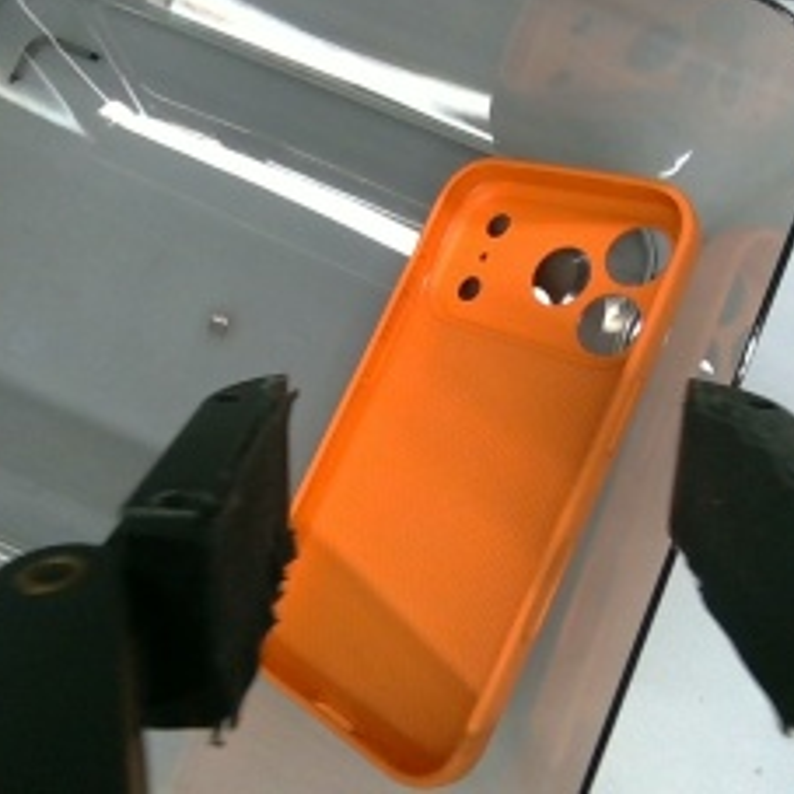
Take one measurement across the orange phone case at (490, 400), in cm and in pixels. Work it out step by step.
True span ~ 15.4 cm
Edge pixels: (341, 734), (593, 172)
Span in the image = sqrt((593 - 341)**2 + (734 - 172)**2) = 616 px
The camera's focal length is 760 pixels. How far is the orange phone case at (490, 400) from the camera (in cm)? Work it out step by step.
Distance = focal length * true span / span in the image = 760 * 15.4 / 616 = 19.0 cm
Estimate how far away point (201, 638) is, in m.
0.072
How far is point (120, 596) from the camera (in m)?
0.066
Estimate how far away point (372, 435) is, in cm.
21.4
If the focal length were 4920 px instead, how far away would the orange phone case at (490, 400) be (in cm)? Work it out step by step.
Distance = focal length * true span / span in the image = 4920 * 15.4 / 616 = 123.0 cm
